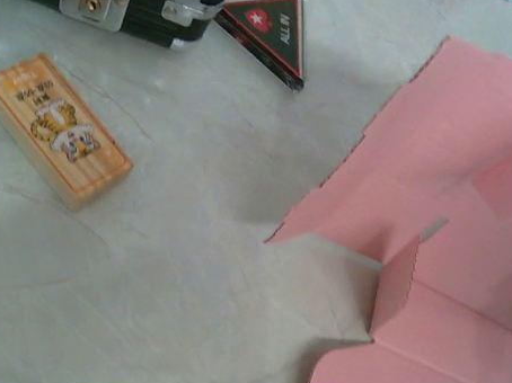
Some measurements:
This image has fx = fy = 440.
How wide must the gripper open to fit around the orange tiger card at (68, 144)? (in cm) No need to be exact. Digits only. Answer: 3
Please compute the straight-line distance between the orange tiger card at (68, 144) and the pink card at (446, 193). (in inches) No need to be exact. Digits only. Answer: 6
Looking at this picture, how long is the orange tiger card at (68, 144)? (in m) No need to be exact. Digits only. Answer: 0.06
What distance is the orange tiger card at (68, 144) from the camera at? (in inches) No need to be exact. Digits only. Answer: 7
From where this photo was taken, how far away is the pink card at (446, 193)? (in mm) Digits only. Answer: 187
